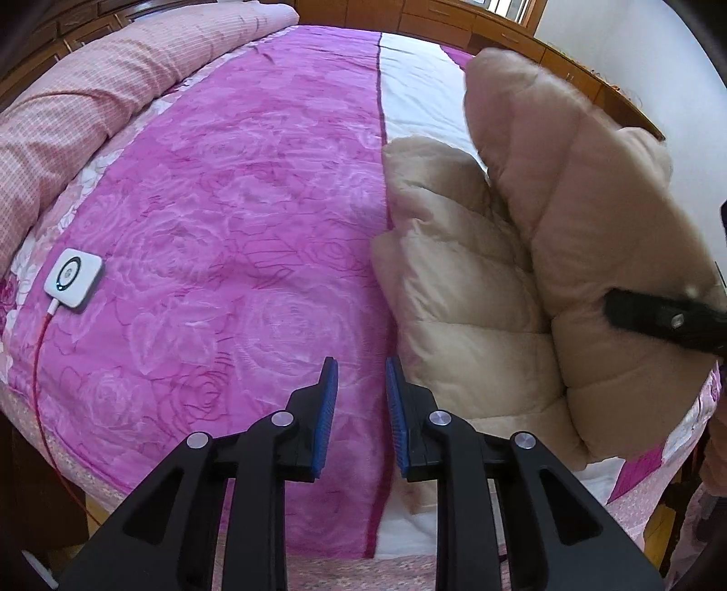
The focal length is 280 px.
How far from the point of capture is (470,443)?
0.065 m

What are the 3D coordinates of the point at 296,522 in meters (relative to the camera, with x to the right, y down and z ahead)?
(-0.040, 0.139, 0.131)

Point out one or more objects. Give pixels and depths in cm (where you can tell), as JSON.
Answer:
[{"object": "pink bedspread", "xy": [226, 227], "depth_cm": 23.5}, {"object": "white square controller", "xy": [73, 278]}, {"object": "beige quilted puffer jacket", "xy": [459, 291]}, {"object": "pink bolster pillow", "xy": [91, 91]}]

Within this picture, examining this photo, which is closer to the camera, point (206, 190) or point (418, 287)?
point (418, 287)

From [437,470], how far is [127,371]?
21.0cm

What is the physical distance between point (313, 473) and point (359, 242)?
203 mm

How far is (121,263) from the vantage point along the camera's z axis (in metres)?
0.194

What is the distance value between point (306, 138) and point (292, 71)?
31.4 cm

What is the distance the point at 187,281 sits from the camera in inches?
7.85

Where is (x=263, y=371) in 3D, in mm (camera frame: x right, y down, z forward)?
(-65, 49, 176)

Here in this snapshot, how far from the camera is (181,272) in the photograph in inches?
7.98

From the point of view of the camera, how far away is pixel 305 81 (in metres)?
0.417

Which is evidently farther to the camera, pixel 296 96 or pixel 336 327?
pixel 296 96

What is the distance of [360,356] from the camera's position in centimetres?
18.9

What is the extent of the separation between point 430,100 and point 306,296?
18.61 inches

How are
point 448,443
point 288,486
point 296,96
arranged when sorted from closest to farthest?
point 448,443 → point 288,486 → point 296,96

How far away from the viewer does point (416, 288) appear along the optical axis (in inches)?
6.37

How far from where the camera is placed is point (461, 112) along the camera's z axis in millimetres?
428
